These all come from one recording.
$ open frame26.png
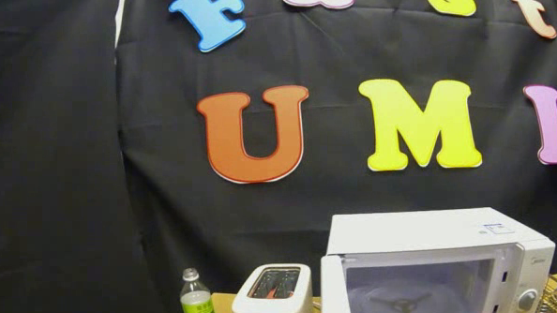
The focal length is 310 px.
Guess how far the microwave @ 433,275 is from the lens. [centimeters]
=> 58.0 centimetres.
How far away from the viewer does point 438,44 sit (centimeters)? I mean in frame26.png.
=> 76.8 centimetres.
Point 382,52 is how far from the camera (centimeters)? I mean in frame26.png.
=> 79.0 centimetres.
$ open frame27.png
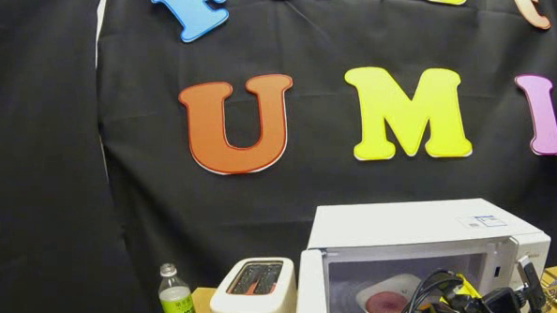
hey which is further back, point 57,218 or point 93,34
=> Point 93,34.
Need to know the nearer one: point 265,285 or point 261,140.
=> Point 265,285.
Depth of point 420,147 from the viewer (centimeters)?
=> 74.2 centimetres.
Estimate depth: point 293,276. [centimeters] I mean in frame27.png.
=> 48.3 centimetres.
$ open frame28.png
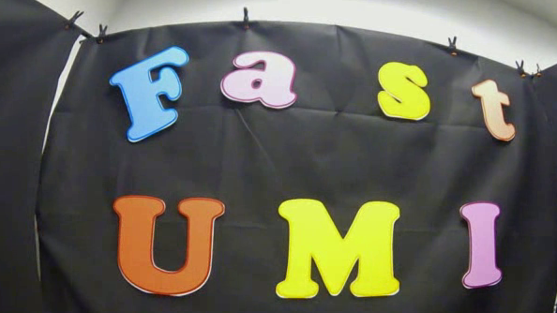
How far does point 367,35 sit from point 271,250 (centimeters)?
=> 87.9 centimetres.
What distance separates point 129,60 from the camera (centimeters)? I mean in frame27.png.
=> 79.0 centimetres.
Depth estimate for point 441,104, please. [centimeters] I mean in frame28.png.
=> 89.4 centimetres.
